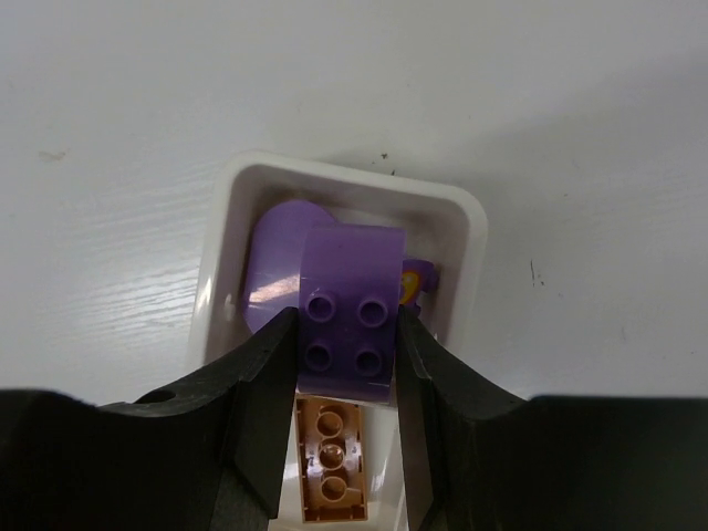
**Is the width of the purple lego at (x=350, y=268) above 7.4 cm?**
no

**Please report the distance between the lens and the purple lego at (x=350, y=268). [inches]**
The purple lego at (x=350, y=268) sits about 5.3 in away.

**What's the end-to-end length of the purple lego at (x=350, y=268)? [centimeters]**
It's about 5.5 cm long.

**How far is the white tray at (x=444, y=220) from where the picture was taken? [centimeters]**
About 18.1 cm.

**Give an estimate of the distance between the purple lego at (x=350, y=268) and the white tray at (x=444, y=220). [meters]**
Close to 0.062 m.

